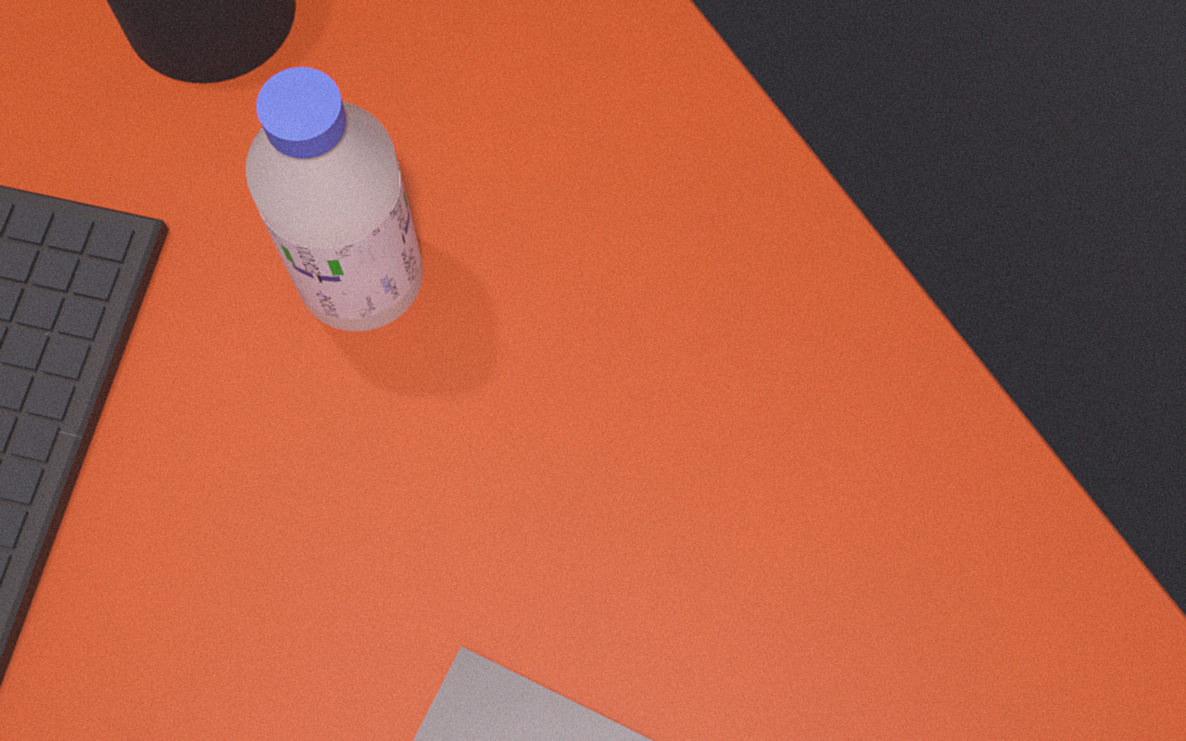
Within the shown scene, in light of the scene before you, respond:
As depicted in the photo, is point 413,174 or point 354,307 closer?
point 354,307

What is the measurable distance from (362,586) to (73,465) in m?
0.134

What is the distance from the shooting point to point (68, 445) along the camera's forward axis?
0.582m

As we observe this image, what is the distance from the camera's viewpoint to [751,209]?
64.0cm

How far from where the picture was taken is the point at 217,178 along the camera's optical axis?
64.2 cm

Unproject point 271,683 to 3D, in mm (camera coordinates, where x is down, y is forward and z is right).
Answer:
(129, 563, -132)

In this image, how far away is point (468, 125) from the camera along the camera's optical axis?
25.72 inches

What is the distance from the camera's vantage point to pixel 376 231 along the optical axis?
0.538 meters

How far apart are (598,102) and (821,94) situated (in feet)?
1.831

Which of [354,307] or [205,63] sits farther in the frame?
[205,63]

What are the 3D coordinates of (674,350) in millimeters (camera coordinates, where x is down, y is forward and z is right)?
(-9, 616, 37)

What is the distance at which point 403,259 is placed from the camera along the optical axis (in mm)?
581

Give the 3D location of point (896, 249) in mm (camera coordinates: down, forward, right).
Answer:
(-107, 1206, 268)

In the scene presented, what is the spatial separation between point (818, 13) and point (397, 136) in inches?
21.85

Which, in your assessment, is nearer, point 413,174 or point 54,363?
point 54,363

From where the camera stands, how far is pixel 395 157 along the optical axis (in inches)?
20.90

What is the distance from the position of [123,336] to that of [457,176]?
16.7 centimetres

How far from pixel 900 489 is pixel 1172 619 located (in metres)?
0.124

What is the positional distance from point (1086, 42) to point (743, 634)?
0.468 metres

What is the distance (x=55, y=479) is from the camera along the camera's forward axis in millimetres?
577

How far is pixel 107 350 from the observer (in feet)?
1.958
